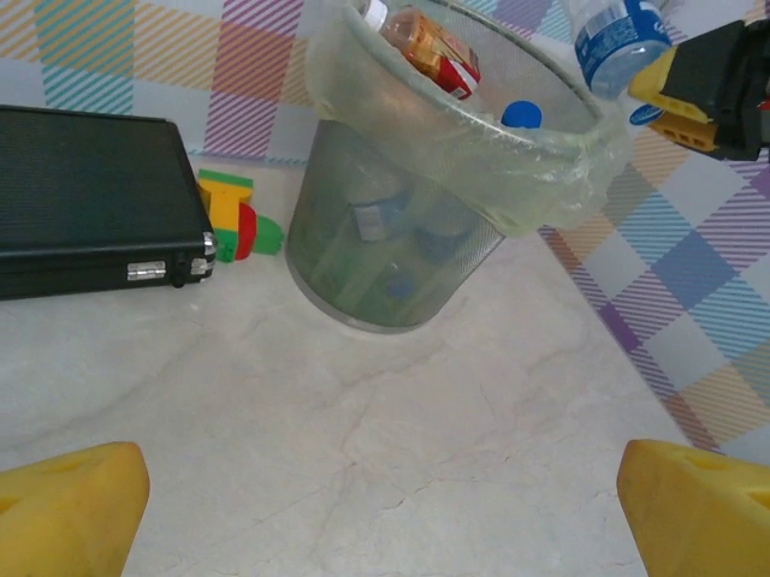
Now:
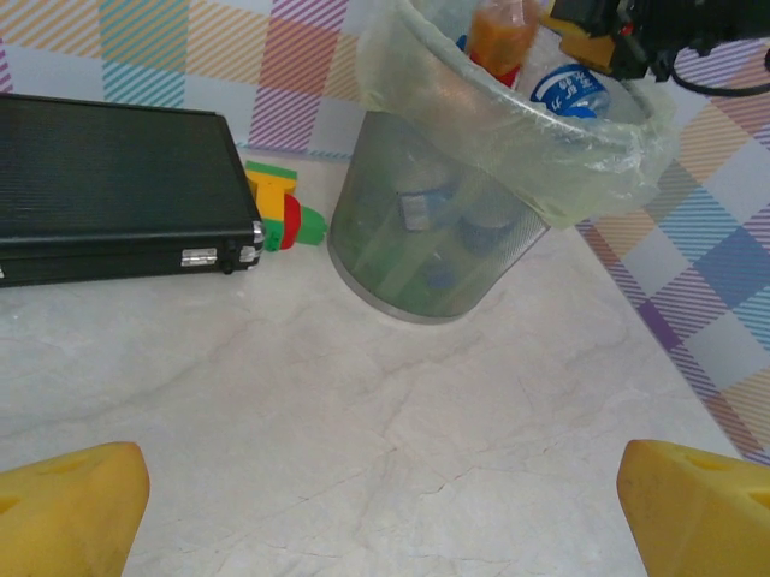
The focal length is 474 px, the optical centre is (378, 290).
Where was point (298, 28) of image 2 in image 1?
[252, 33]
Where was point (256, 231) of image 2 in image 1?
[207, 243]
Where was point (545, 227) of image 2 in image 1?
[501, 236]
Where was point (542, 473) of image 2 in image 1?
[503, 481]
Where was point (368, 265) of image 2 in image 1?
[325, 275]
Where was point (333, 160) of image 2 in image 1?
[293, 167]
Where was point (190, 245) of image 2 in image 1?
[136, 259]
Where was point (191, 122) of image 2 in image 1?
[140, 129]
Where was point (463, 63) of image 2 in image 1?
[409, 73]
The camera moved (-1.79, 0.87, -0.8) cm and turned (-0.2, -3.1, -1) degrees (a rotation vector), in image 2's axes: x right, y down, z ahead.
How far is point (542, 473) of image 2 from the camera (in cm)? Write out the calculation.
In image 1: (503, 481)
Lens distortion: small
With the camera's turn undone = (503, 481) rotated by (0.2, 3.1, 1) degrees = (527, 484)
Disparity in x = 527 - 542 = -15 px
Pixels from centre = 527 - 378 = 149 px
Depth = (focal length · move right - pixels from centre · move ahead) / disparity = (474 · (-1.79) - 149 · (-0.8)) / (-15) = (-848.46 - (-119.2)) / (-15) = -729.26 / (-15) = 48.6 cm
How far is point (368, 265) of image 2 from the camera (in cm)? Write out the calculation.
In image 1: (325, 275)
Lens distortion: small
With the camera's turn undone = (325, 275) rotated by (0.2, 3.1, 1) degrees = (351, 273)
Disparity in x = 351 - 368 = -17 px
Pixels from centre = 351 - 378 = -27 px
Depth = (focal length · move right - pixels from centre · move ahead) / disparity = (474 · (-1.79) - (-27) · (-0.8)) / (-17) = (-848.46 - 21.6) / (-17) = -870.06 / (-17) = 51.2 cm
